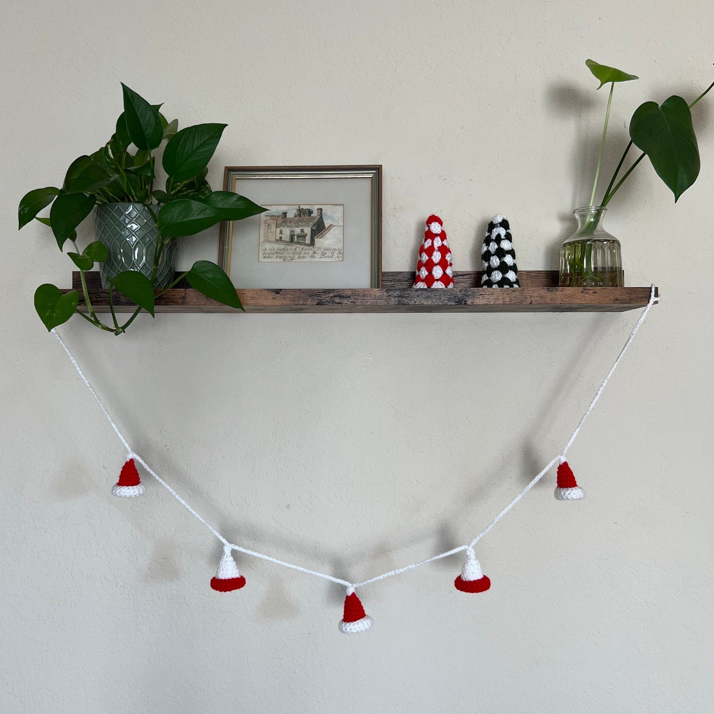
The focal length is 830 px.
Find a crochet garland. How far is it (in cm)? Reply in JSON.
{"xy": [351, 598], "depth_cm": 127.2}
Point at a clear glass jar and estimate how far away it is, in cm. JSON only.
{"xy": [591, 253], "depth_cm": 125.3}
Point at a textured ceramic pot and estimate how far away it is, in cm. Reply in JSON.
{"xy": [132, 243], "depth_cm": 122.5}
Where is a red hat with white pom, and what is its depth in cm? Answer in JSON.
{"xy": [354, 615], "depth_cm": 125.9}
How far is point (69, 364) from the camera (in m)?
1.376
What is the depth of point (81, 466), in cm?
137.4
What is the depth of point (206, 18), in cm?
138.4
